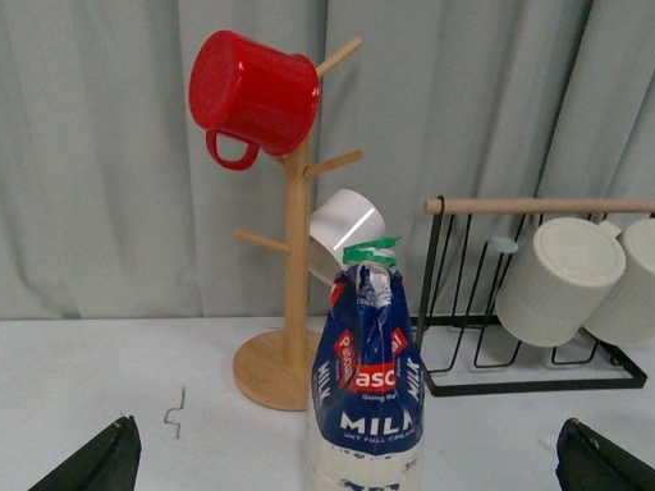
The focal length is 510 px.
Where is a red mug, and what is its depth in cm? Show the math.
Location: (255, 92)
Endpoints: (189, 86), (310, 127)
Size in pixels = sqrt((310 - 189)**2 + (127 - 86)**2) = 128 px
Physical size ~ 9.0 cm
Depth = focal length * physical size / size in pixels = 510 * 9.0 / 128 = 35.9 cm
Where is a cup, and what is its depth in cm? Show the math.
Location: (569, 265)
Endpoints: (514, 334), (604, 222)
Size in pixels = sqrt((604 - 514)**2 + (334 - 222)**2) = 144 px
Physical size ~ 12.3 cm
Depth = focal length * physical size / size in pixels = 510 * 12.3 / 144 = 43.6 cm
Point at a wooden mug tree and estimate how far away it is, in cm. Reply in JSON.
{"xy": [271, 365], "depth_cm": 51.6}
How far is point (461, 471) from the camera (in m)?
0.42
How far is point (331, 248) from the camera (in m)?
0.45
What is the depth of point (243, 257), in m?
0.55
